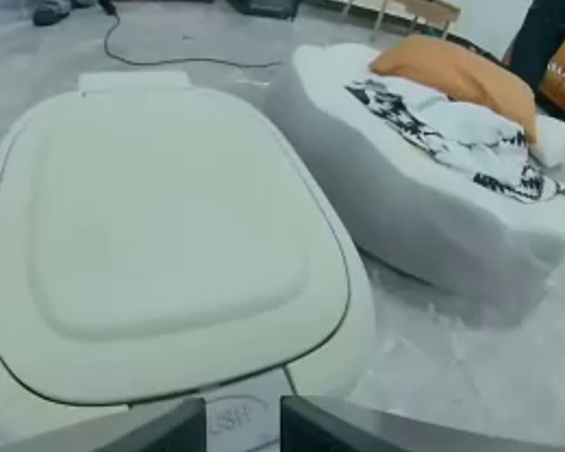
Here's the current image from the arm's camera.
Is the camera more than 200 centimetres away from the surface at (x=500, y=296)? No.
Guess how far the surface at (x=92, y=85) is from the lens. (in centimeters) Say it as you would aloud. Twenty-three centimetres.
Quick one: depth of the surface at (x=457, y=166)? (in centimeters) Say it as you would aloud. Sixty-eight centimetres.
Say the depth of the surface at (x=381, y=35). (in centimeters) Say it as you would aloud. Two hundred forty-seven centimetres.
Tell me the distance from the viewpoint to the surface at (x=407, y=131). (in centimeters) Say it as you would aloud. Seventy-six centimetres.
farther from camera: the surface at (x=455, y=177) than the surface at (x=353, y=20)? No.
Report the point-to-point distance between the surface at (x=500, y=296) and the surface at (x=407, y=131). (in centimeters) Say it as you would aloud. Forty-four centimetres.
